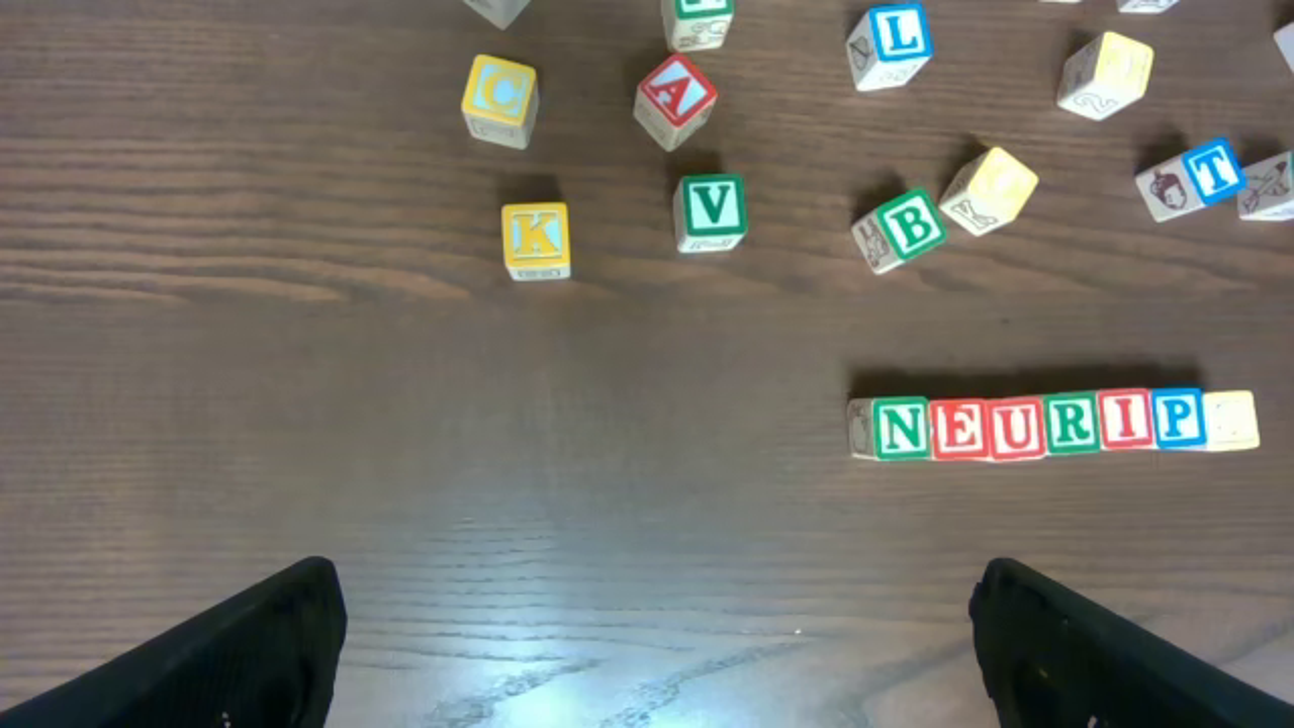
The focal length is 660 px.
**Question:** Looking at the picture, what's the actual width of the yellow-lettered cube at (536, 223)? Tell me briefly.
**Answer:** Approximately 3.0 cm.

**Question:** If I'm looking through this camera, how far away is the green-faced block at (1072, 411)? Answer in a sentence.
**Answer:** It's about 33.0 cm away.

**Question:** distance from camera to the yellow-lettered cube at (536, 223)? Answer in a sentence.
**Answer:** I'd say 30.7 cm.

